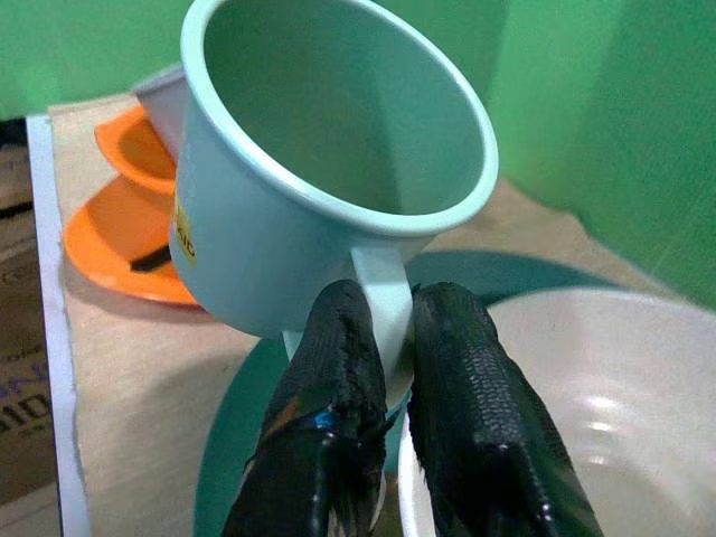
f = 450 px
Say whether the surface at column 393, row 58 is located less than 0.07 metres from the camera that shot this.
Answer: No
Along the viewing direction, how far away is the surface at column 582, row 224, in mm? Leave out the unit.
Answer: 279
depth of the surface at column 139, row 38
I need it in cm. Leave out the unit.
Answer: 44.1
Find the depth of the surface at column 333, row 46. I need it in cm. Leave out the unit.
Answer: 13.7
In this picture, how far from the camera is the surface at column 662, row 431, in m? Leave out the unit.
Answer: 0.166
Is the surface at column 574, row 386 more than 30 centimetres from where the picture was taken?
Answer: No
